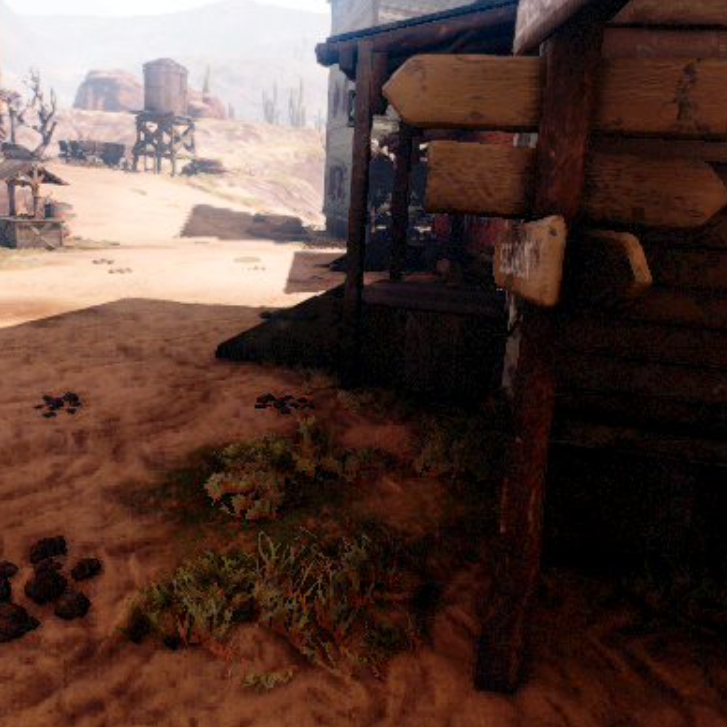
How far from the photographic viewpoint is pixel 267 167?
47494 millimetres

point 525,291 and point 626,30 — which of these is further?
point 626,30

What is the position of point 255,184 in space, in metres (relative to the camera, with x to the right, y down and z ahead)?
(-7.17, -12.25, 40.56)

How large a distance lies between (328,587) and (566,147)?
96.4 inches

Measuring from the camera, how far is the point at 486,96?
7.47 ft

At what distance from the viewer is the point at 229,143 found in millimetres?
50298

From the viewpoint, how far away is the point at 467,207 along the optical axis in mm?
2318

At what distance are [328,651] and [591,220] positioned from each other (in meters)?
2.28

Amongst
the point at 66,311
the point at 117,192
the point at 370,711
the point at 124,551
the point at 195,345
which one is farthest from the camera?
the point at 117,192

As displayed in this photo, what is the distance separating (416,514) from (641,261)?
276 centimetres

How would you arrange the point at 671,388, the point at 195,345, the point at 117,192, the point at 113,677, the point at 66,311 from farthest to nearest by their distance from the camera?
the point at 117,192 → the point at 66,311 → the point at 195,345 → the point at 671,388 → the point at 113,677

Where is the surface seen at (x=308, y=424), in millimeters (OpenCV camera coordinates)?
(-439, 487, 5062)

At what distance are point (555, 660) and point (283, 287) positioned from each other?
1110 centimetres

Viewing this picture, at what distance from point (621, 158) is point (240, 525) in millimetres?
3155

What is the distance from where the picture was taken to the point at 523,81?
7.27 ft

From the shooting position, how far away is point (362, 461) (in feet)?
16.3

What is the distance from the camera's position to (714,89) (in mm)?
2000

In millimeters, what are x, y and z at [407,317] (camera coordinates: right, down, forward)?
(510, -531, 6632)

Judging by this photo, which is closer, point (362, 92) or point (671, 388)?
point (671, 388)

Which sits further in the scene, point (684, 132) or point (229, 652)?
point (229, 652)

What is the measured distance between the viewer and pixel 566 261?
222cm

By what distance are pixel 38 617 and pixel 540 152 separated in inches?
129

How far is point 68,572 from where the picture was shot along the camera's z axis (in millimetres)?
3580
